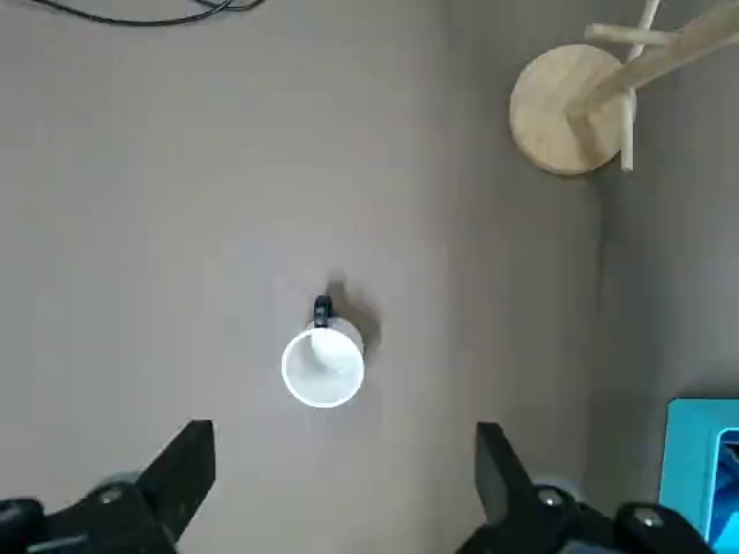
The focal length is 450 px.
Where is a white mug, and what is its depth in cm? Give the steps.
Pixel: (325, 358)
Opposite edges: (301, 400), (351, 324)
Apparent size = √((351 − 301)² + (400 − 324)²) = 91 px
Real size ≈ 11.1 cm
Depth = focal length × real size / apparent size = 450 × 11.1 / 91 = 54.9 cm
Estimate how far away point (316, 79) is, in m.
0.551
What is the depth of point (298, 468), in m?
0.631
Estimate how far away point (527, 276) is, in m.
0.582
